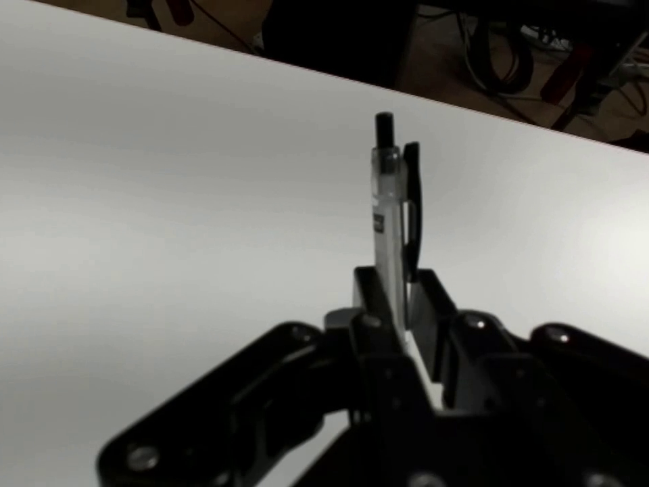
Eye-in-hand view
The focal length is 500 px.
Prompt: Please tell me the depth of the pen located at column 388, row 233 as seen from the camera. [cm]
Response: ~17.1 cm

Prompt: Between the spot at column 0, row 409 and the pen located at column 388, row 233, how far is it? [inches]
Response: ~13.7 in

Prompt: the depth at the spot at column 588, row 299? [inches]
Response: ~15.5 in

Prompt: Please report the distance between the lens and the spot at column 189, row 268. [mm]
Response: ~397 mm

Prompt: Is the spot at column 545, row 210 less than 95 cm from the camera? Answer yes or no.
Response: yes

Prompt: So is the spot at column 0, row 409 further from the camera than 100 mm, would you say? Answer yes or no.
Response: yes

